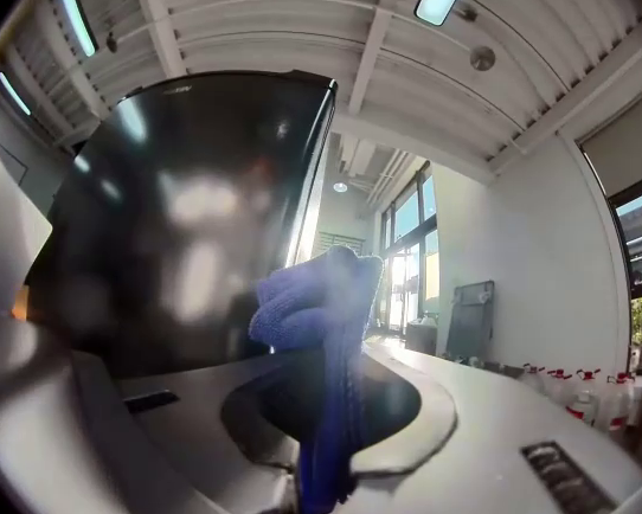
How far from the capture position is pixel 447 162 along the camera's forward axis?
1.640 metres

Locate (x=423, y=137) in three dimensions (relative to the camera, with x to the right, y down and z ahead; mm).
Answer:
(1089, -1313, 1537)

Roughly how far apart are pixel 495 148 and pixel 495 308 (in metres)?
2.014

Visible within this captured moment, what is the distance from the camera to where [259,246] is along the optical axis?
0.389ft

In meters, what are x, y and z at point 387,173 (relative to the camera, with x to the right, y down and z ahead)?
(2.030, -2.602, 4.969)

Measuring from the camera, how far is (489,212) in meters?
1.698

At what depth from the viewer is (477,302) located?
5.506ft

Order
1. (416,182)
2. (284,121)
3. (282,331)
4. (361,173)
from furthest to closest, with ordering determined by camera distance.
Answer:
(361,173) > (416,182) > (284,121) > (282,331)

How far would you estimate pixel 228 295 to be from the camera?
11.0 centimetres

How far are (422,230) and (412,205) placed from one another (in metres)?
1.024

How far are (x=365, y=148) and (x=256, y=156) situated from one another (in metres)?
5.478

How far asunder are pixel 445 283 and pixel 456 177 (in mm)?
1831

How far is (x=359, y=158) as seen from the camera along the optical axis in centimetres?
486.8

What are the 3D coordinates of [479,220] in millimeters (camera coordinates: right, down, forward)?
(2151, -496, 1875)

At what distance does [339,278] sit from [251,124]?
0.162 metres

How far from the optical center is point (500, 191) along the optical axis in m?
1.520

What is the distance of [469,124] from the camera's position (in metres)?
1.312

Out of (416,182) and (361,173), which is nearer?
(416,182)

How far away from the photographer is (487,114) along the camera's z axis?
43.20 inches

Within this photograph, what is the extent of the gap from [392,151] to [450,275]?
3.889 meters

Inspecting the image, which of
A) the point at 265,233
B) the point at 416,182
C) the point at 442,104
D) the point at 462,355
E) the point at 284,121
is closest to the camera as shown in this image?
the point at 265,233

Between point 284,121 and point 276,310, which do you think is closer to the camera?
point 276,310

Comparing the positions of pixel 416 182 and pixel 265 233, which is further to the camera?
pixel 416 182
